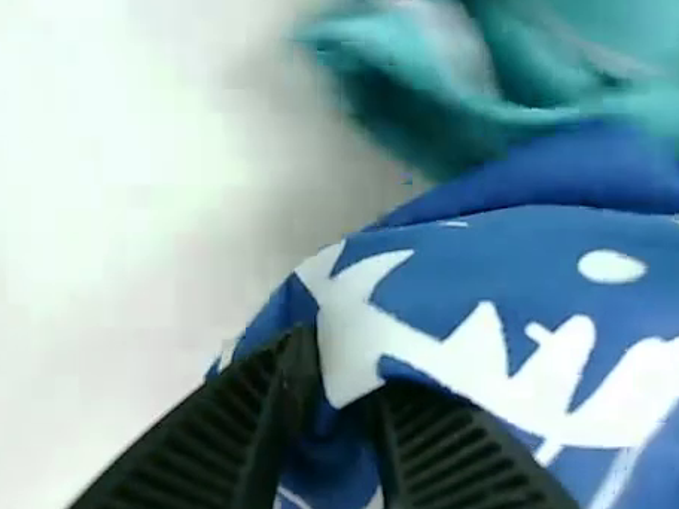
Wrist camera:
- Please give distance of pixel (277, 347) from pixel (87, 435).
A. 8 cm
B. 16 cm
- B
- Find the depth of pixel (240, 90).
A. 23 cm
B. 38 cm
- A
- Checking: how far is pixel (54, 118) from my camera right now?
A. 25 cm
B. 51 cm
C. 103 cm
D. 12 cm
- A
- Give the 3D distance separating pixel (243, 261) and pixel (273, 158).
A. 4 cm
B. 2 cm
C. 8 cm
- A
